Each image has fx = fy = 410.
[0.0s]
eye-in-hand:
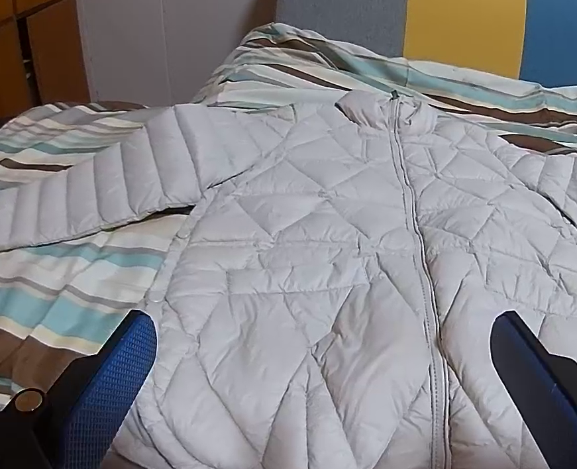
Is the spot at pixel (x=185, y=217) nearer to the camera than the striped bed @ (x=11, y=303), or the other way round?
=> The striped bed @ (x=11, y=303).
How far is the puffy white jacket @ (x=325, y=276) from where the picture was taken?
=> 39cm.
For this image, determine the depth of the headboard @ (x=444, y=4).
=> 98cm.
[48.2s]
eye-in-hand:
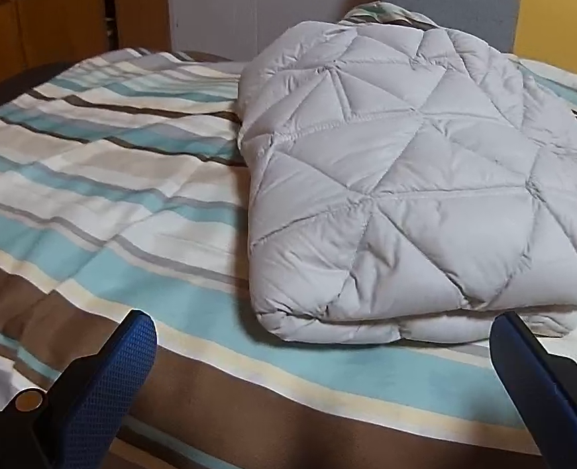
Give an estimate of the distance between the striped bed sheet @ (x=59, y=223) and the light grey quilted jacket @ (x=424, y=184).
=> 32cm.
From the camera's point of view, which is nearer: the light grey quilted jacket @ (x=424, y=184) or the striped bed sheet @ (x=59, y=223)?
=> The light grey quilted jacket.
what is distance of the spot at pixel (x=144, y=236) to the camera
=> 33cm.
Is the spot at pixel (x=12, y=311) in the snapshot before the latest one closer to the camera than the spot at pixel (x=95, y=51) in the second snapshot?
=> Yes.
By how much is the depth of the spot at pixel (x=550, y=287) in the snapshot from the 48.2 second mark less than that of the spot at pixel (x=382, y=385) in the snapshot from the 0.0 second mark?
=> 9cm.
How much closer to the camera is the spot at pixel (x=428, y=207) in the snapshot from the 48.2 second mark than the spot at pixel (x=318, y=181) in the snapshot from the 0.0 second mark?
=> 28cm.
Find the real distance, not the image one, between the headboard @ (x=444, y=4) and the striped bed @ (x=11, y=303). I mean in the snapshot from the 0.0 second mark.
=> 121cm.
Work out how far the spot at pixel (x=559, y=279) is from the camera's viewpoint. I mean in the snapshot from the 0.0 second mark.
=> 39cm.
